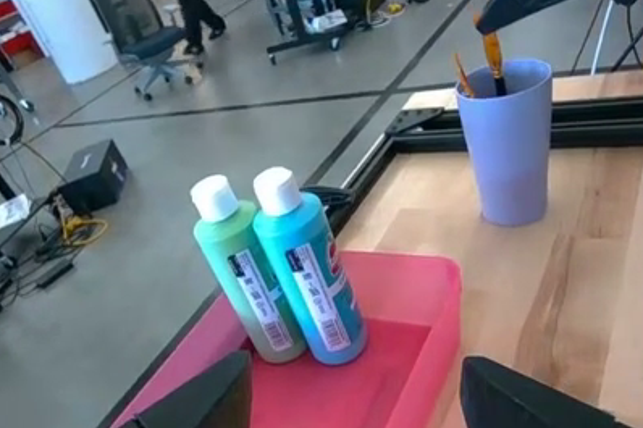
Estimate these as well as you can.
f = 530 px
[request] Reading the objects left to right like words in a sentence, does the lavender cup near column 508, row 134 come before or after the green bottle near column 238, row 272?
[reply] after
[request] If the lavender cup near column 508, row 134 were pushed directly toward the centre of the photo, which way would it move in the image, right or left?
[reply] left
